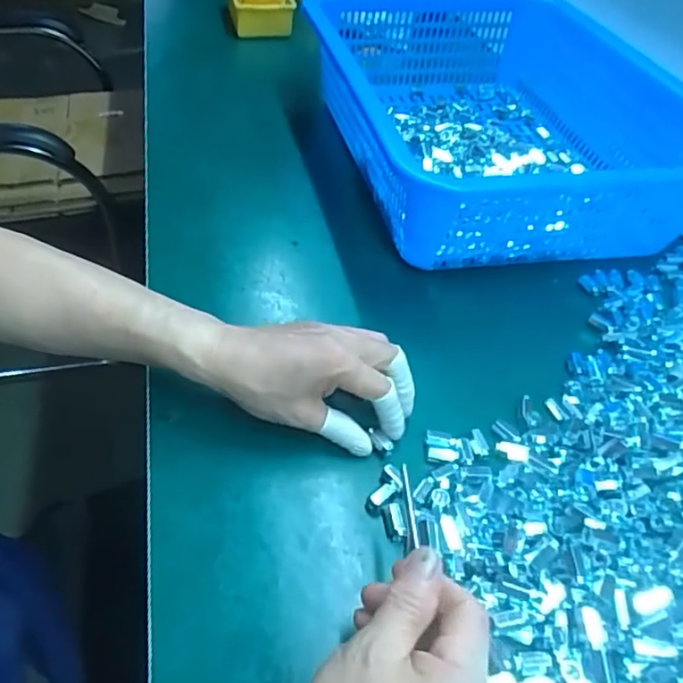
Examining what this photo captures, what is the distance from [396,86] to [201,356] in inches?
24.76

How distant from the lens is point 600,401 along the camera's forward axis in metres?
0.494

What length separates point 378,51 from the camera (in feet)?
2.839

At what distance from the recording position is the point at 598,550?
1.319 ft

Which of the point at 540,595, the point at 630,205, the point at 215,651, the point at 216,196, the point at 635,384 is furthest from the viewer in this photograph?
the point at 216,196

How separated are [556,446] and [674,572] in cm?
10.1

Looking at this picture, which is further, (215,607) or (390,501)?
(390,501)

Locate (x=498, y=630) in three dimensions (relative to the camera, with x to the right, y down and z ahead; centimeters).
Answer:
(8.5, 16.1, 36.9)

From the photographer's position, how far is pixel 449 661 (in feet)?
0.981

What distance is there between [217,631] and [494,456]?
0.737ft

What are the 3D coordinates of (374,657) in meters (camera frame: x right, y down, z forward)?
(0.012, 0.144, 0.293)

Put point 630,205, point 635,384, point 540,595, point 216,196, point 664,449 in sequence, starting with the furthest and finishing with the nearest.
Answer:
1. point 216,196
2. point 630,205
3. point 635,384
4. point 664,449
5. point 540,595

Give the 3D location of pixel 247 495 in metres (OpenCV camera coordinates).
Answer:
(-0.067, 0.103, 0.408)

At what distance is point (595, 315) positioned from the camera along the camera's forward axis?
1.902ft

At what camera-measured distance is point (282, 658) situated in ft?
1.152

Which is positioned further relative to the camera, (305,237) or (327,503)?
(305,237)

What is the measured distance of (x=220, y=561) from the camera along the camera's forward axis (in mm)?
377

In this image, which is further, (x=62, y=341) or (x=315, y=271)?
(x=315, y=271)

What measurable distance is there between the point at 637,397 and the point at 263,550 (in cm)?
30.7

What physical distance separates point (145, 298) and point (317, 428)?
0.506ft

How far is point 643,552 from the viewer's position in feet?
1.315

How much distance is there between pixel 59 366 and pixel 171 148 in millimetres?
786

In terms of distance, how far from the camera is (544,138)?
0.787 m
